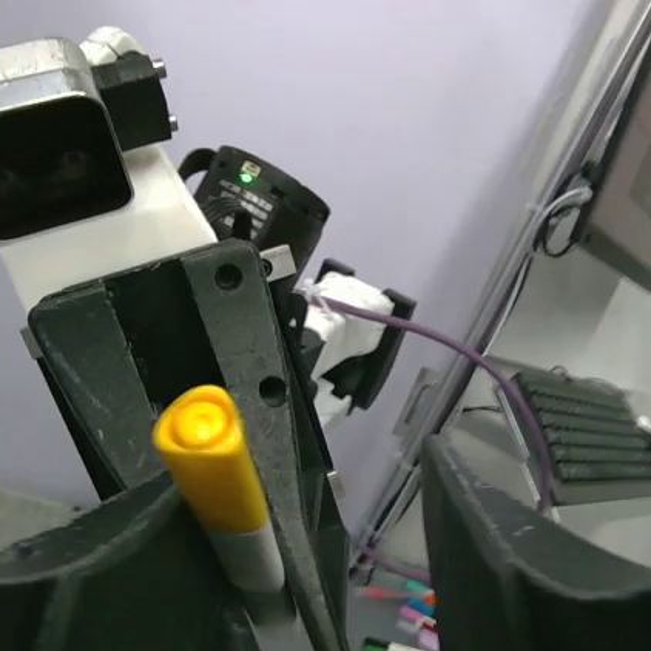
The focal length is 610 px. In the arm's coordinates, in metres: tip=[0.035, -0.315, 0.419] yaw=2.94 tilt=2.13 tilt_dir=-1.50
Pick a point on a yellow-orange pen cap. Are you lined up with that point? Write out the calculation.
Yellow-orange pen cap: pixel (198, 435)
Going straight down, the gripper lands at: (312, 488)
Offset right in the picture ≈ -0.025 m
Offset up in the picture ≈ -0.058 m, after correcting for the viewing angle (in raw pixels, the point is above the landing spot)
Picture right, in the arm's axes = (cos(yaw), sin(yaw)) = (cos(2.94), sin(2.94)) = (-0.980, 0.200)
Picture up, in the arm's axes = (-sin(yaw), cos(yaw)) = (-0.200, -0.980)
Move = offset right * picture right + offset up * picture up = -0.025 * (-0.980, 0.200) + (-0.058) * (-0.200, -0.980) = (0.036, 0.052) m
New position = tip + move = (0.035, -0.315) + (0.036, 0.052) = (0.071, -0.263) m
Length of the move = sqrt(0.036^2 + 0.052^2) = 0.063 m
Lined up (within 0.02 m)? 0.063 >= 0.02, so no
